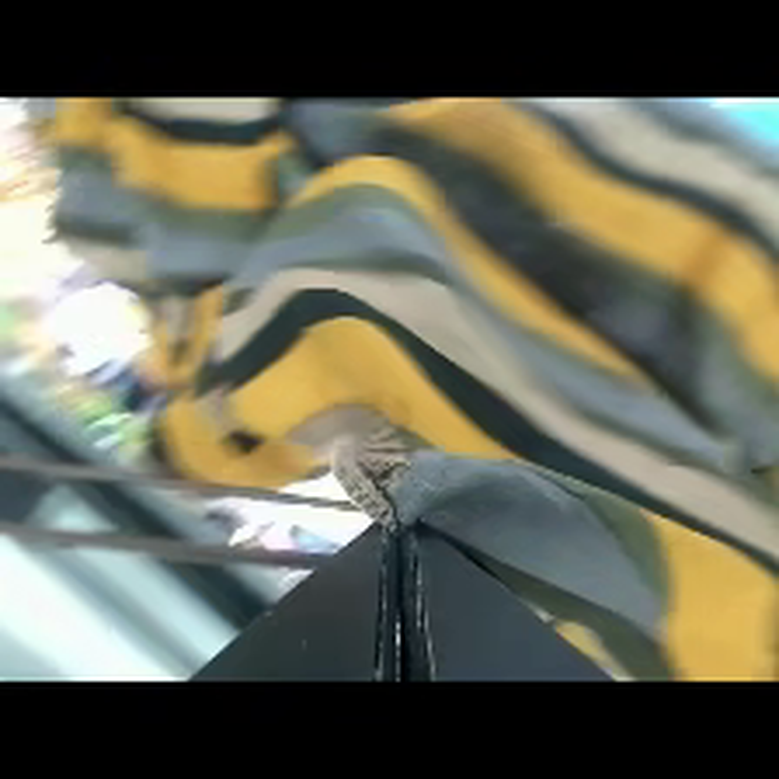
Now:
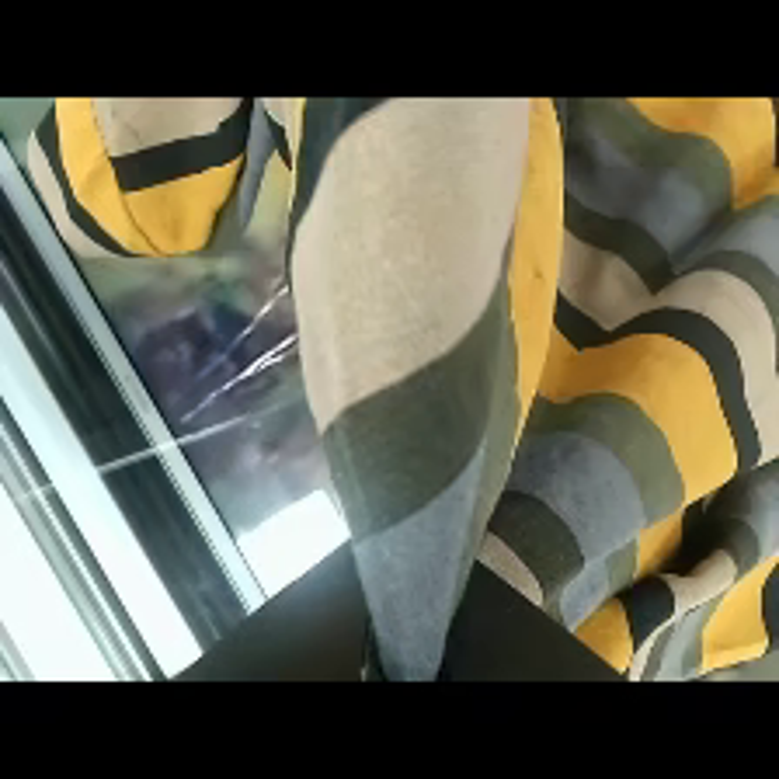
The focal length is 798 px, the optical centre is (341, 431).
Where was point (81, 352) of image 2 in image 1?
[234, 589]
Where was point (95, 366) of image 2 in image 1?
[249, 596]
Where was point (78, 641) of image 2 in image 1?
out of view
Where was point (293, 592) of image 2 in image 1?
on the gripper
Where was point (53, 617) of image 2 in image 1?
out of view
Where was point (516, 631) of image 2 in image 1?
on the gripper
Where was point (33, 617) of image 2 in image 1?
out of view
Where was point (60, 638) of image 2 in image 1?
out of view
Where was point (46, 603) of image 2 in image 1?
out of view
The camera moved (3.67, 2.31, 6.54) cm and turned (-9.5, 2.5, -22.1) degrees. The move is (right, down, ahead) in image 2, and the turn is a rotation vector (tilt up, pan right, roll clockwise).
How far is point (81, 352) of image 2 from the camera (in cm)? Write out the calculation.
Match in image 1: (234, 589)
Lens distortion: small
Without the rotation = (234, 589) rotated by (9.5, -2.5, 22.1) degrees = (175, 401)
Disparity in x = 175 - 81 = 94 px
Pixels from centre = 175 - 341 = -166 px
Depth = (focal length * move right - pixels from centre * move ahead) / disparity = (798 * 3.67 - (-166) * 6.54) / 94 = (2928.66 - (-1085.64)) / 94 = 4014.3 / 94 = 42.7 cm
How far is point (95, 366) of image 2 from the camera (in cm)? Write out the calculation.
Match in image 1: (249, 596)
Lens distortion: small
Without the rotation = (249, 596) rotated by (9.5, -2.5, 22.1) degrees = (186, 413)
Disparity in x = 186 - 95 = 91 px
Pixels from centre = 186 - 341 = -155 px
Depth = (focal length * move right - pixels from centre * move ahead) / disparity = (798 * 3.67 - (-155) * 6.54) / 91 = (2928.66 - (-1013.7)) / 91 = 3942.36 / 91 = 43.3 cm
